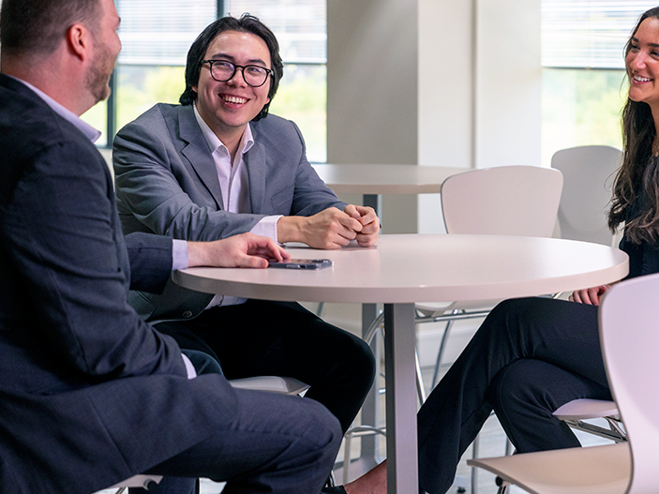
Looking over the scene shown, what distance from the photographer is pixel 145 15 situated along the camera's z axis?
7.61 metres

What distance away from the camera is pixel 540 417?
7.07ft

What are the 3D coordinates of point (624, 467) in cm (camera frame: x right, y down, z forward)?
(49, 36, 174)

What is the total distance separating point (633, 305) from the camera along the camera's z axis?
4.76 ft

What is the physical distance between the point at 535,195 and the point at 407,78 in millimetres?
1758

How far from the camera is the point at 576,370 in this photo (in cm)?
219

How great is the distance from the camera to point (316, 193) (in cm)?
268

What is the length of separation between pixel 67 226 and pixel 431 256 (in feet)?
2.76

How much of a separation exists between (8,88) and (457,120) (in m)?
3.59

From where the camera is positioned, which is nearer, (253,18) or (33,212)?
(33,212)

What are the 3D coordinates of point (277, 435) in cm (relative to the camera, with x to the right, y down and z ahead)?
(-8, 30, 168)

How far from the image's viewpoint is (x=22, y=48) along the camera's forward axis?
1637 millimetres

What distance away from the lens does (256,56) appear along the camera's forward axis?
2.54m

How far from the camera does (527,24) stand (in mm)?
5184

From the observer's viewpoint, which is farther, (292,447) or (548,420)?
(548,420)

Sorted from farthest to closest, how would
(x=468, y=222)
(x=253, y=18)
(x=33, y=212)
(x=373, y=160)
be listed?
(x=373, y=160), (x=468, y=222), (x=253, y=18), (x=33, y=212)

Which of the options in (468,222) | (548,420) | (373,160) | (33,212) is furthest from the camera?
(373,160)

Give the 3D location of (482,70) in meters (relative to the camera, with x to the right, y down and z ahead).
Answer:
(0.74, -0.85, 5.04)

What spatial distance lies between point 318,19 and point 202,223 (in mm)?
4391

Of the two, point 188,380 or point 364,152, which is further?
point 364,152

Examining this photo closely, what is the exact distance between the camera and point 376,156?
5143 mm

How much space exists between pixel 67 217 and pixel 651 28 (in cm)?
160

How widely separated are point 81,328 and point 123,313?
78 millimetres
